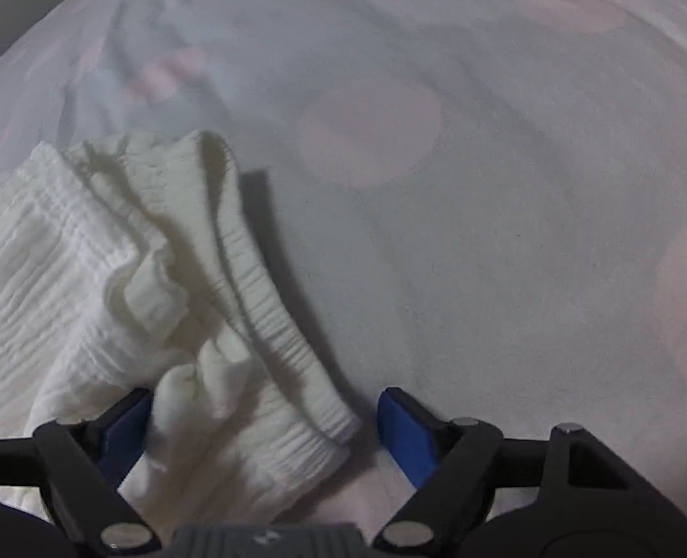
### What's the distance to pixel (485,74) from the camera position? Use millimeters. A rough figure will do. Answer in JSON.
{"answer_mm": 221}

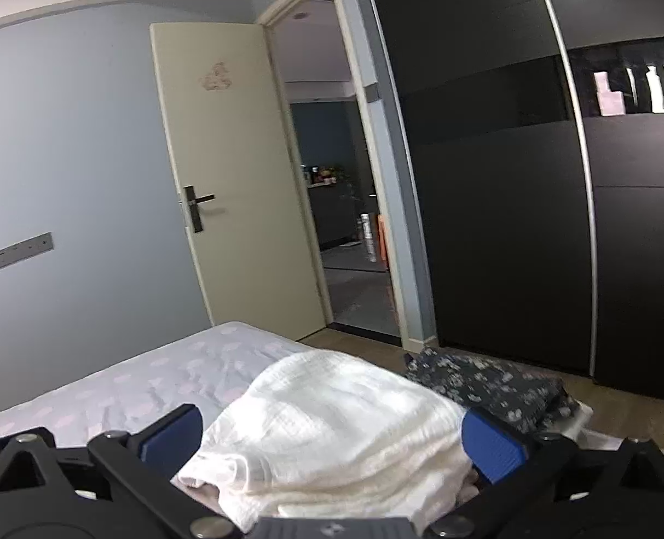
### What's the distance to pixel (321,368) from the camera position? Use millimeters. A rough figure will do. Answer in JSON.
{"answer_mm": 524}

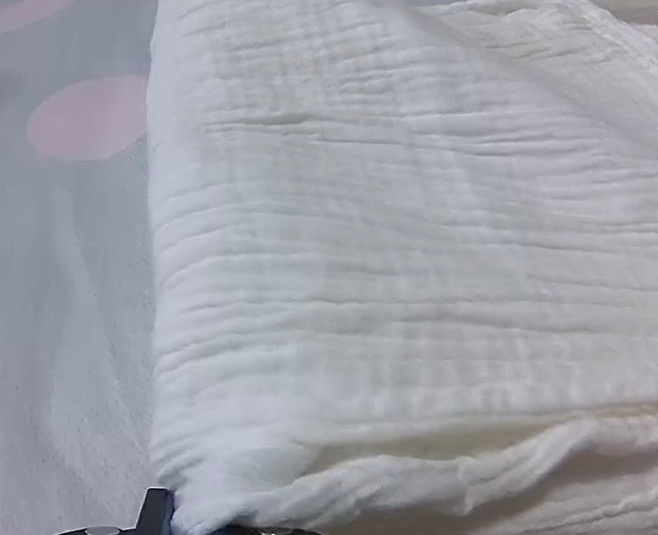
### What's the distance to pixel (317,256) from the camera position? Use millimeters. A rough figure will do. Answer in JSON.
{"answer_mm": 170}

